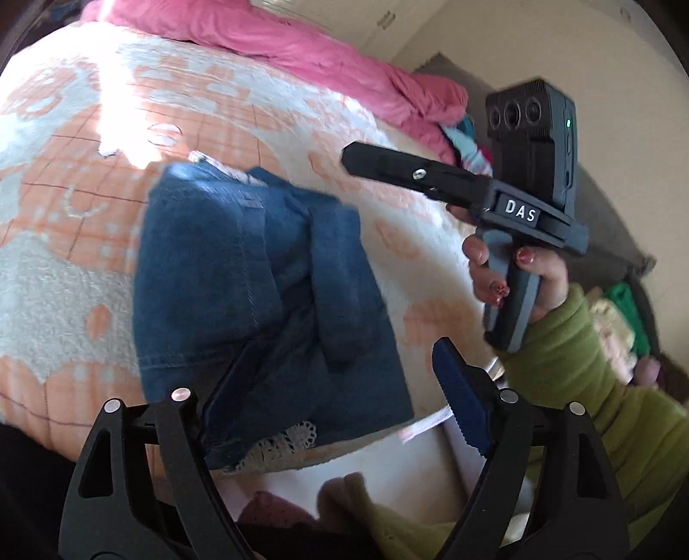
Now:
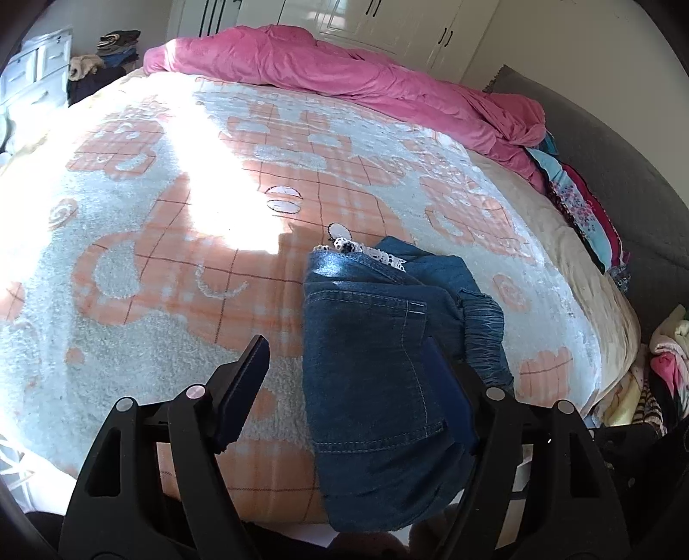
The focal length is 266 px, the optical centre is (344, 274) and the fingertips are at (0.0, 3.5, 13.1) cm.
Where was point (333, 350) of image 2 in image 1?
[161, 249]
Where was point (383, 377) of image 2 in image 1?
[211, 278]
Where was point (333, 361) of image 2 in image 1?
[159, 262]
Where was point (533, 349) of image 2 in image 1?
[421, 295]
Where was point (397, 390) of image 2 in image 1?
[222, 293]
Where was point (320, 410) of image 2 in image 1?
[140, 317]
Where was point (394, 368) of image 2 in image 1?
[224, 267]
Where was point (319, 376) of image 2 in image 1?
[143, 279]
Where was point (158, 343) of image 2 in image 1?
[22, 262]
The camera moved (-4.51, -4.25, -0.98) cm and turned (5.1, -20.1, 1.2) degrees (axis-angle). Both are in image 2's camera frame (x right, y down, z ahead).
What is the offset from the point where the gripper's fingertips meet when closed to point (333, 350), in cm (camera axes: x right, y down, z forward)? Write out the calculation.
In image 1: (161, 249)
Lens distortion: large, but it mostly cancels out here
With the camera's turn undone = (161, 249) rotated by (-5.1, 20.1, -1.2) degrees = (276, 277)
Shift in y = 277 - 350 = -73 px
Pixels from centre = 277 - 274 = 3 px
Depth = (focal length * move down - pixels from centre * move ahead) / shift = (266 * (-4.25) - 3 * (-0.98)) / (-73) = (-1130.5 - (-2.94)) / (-73) = -1127.56 / (-73) = 15.4 cm
Right of the camera ≈ -0.7 cm
Down from the camera ≈ 4.6 cm
From the fingertips = (right, down, depth) - fingertips = (-0.7, 4.6, 15.4) - (0.0, 3.5, 13.1) = (-0.7, 1.1, 2.3) cm
Between the fingers? no
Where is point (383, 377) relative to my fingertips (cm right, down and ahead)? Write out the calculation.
In image 1: (211, 278)
Lens distortion: too large to triangulate
Depth ≈ 14.1 cm
Right of the camera ≈ 2.2 cm
Down from the camera ≈ 5.8 cm
From the fingertips = (right, down, depth) - fingertips = (2.2, 5.8, 14.1) - (0.0, 3.5, 13.1) = (2.2, 2.3, 1.0) cm
Between the fingers? no
